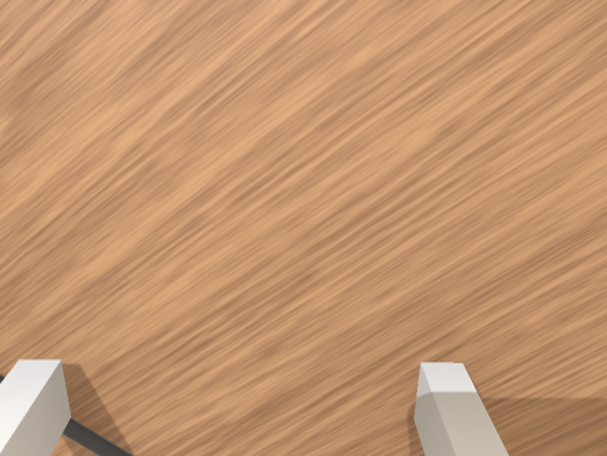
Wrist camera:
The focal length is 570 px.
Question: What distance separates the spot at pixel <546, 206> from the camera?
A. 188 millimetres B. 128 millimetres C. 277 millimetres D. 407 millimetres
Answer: B

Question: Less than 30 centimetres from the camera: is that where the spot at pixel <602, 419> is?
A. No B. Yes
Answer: B

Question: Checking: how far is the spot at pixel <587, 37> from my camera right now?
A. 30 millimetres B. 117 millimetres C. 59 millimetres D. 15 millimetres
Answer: B

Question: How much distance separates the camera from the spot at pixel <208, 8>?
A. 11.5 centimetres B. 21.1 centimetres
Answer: A

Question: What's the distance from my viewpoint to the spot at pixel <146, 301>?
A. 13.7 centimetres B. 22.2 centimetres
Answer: A

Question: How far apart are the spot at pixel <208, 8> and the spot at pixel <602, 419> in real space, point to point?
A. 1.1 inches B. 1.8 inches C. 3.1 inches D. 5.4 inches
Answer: D

